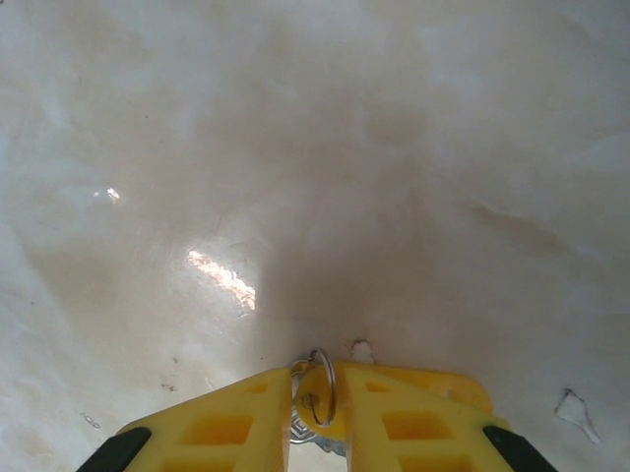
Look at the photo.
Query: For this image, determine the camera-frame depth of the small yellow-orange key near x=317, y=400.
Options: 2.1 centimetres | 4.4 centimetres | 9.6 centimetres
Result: 9.6 centimetres
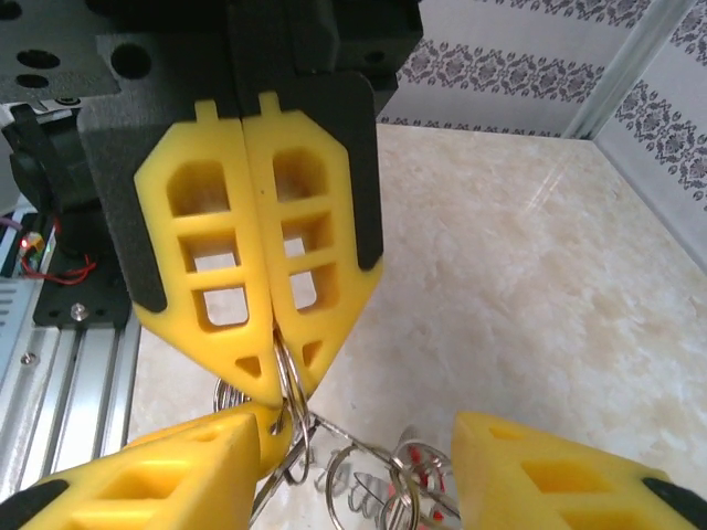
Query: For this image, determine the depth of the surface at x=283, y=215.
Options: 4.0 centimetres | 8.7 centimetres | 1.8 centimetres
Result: 8.7 centimetres
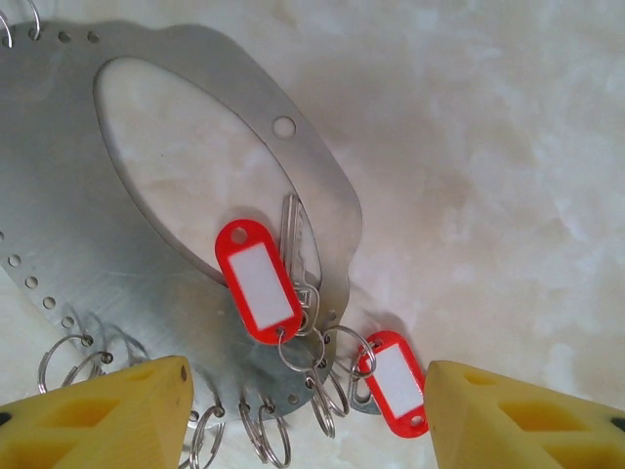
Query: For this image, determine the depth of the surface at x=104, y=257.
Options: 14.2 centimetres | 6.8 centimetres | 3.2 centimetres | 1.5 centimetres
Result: 14.2 centimetres
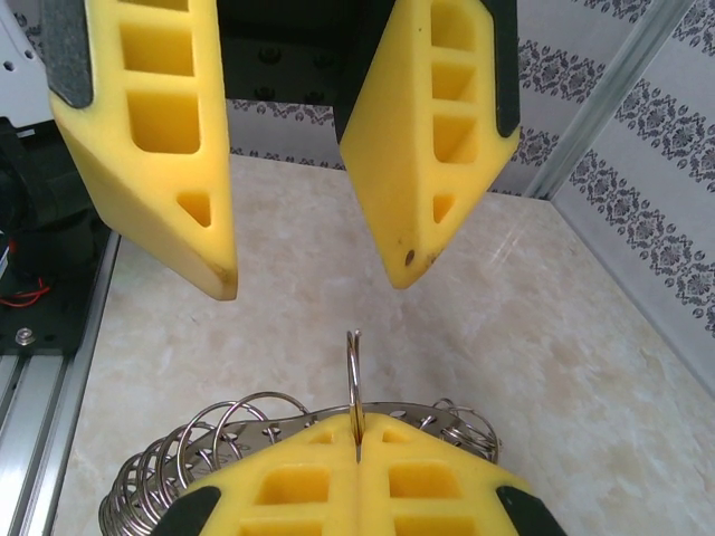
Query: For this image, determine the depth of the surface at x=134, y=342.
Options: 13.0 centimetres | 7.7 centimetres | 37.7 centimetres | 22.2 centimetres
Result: 37.7 centimetres
